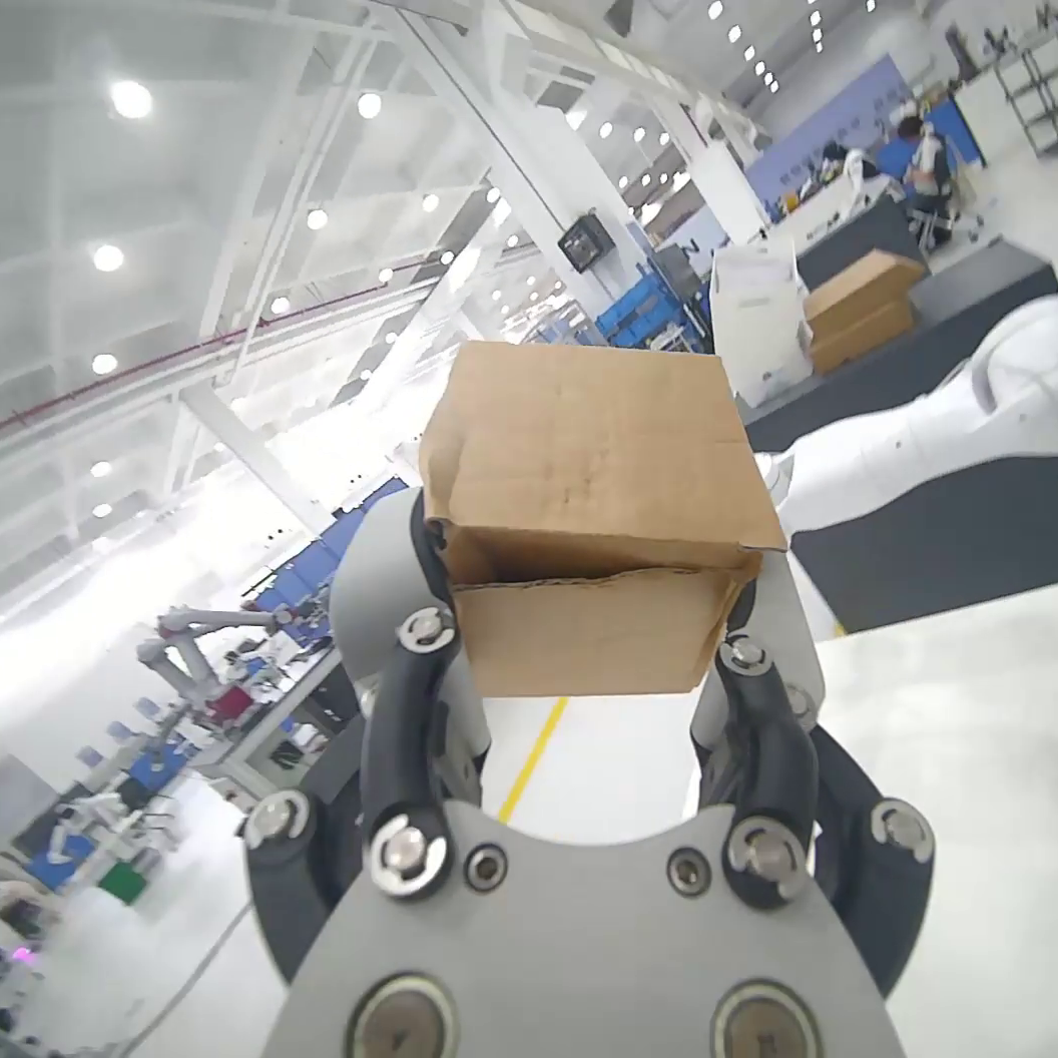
Give your best guess for how wide the carton at (x=586, y=521) is. In cm, please. A rough figure will do.
Answer: 7
Where along the depth axis is the carton at (x=586, y=521), counting from the camera, in cm? A rough figure will do.
Answer: 10
